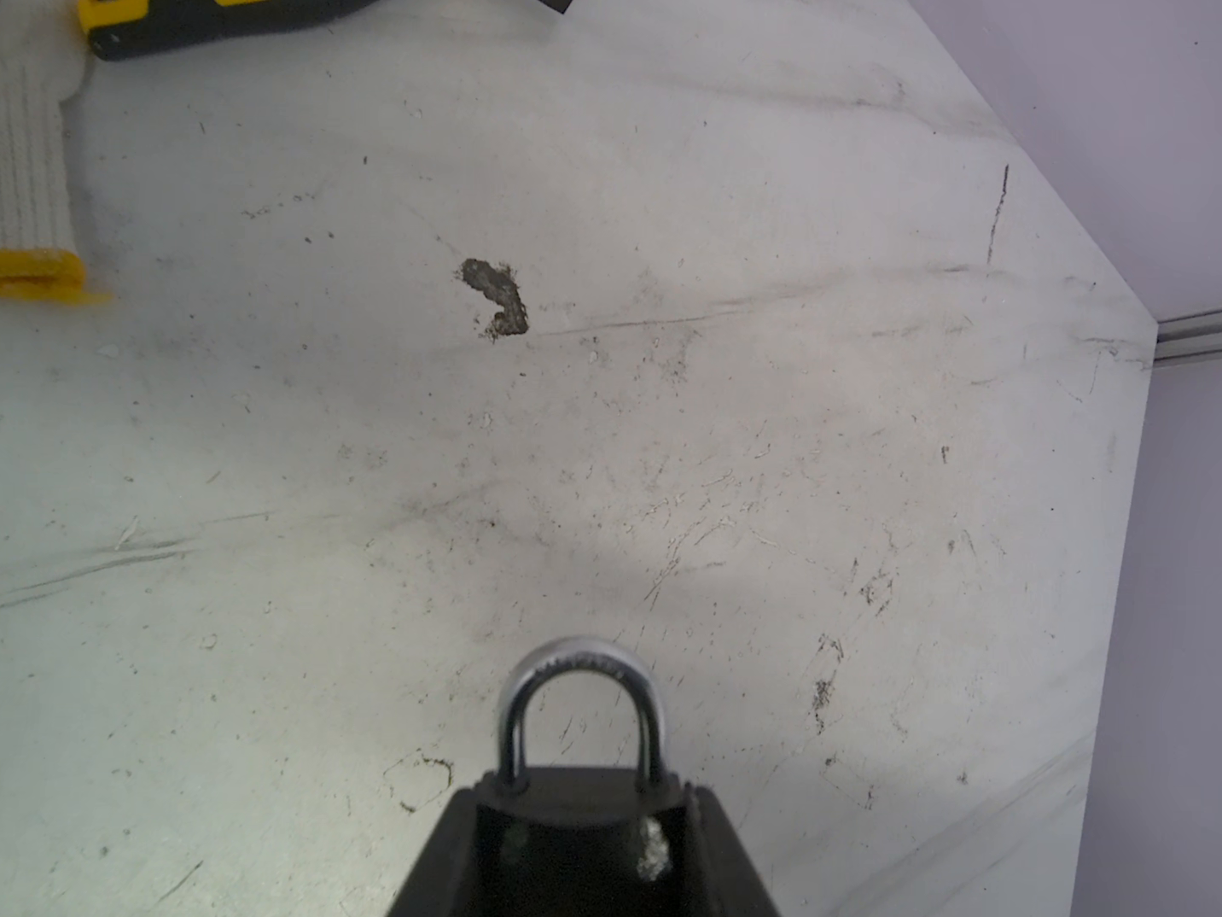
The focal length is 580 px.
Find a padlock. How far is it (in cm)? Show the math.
Location: (579, 841)
Endpoints: (480, 816), (684, 808)
Apparent size = sqrt((684 - 480)**2 + (816 - 808)**2) = 204 px
Real size ~ 3.0 cm
Depth = focal length * real size / apparent size = 580 * 3.0 / 204 = 8.5 cm
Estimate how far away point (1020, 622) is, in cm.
41.3
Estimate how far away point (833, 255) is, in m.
0.311
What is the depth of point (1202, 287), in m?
0.496
